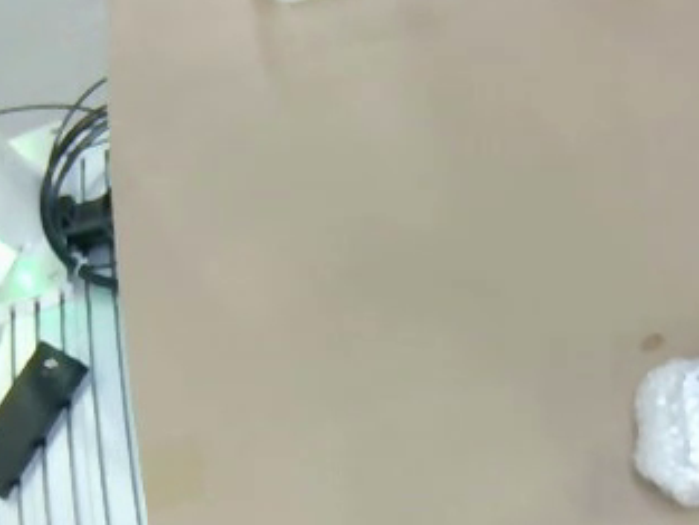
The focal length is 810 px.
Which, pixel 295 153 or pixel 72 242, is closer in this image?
pixel 295 153

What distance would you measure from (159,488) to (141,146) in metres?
0.308

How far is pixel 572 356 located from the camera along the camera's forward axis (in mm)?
516

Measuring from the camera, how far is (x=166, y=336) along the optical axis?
583mm

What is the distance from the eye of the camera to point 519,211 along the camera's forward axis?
58.3 cm

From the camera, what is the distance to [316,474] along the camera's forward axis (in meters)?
0.506

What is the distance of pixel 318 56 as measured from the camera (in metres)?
0.705

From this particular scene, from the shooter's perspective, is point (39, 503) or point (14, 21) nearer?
point (39, 503)

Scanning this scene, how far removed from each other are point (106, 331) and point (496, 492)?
0.453m

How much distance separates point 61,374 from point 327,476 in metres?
0.354

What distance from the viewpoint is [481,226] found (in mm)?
581

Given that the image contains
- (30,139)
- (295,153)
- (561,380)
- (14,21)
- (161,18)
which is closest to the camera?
(561,380)

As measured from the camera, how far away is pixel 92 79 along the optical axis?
2.139 meters

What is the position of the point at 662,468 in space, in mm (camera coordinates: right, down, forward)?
(178, 114, 427)

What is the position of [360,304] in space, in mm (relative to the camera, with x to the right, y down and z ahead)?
(8, 29, 566)

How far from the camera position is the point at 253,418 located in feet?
1.757

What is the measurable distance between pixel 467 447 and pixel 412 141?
0.834ft

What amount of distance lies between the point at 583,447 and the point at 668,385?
0.071m

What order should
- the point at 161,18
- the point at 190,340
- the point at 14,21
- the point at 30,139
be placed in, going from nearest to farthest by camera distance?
the point at 190,340, the point at 161,18, the point at 30,139, the point at 14,21

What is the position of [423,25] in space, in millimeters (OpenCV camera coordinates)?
(63, -213, 704)

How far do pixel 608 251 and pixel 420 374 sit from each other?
160 millimetres

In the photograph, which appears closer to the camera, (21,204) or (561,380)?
(561,380)

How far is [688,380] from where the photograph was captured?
43.9 cm
